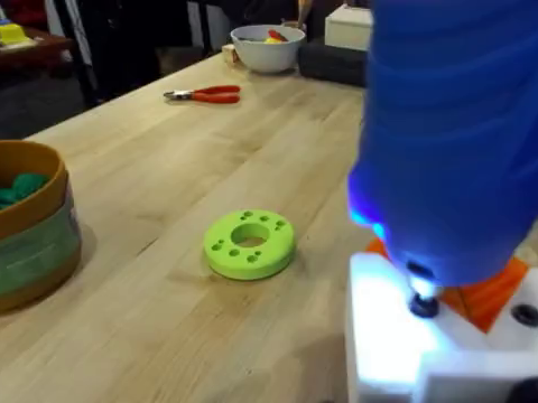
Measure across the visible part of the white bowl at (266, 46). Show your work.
Physical size ≈ 12.3 cm
Edges: (235, 49), (297, 49)
Apparent size = 297 - 235 = 62 px
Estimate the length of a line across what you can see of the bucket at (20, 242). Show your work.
Physical size ≈ 14.9 cm
Edges: (28, 141), (28, 303)
Apparent size = 303 - 141 = 162 px
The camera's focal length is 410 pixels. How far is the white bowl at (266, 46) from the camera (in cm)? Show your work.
Depth = focal length · physical size / apparent size = 410 · 12.3 / 62 = 81.3 cm
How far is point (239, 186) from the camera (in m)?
0.508
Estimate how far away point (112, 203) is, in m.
0.470
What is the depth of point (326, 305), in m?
0.361
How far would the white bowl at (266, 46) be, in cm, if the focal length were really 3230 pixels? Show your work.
Depth = focal length · physical size / apparent size = 3230 · 12.3 / 62 = 640.8 cm
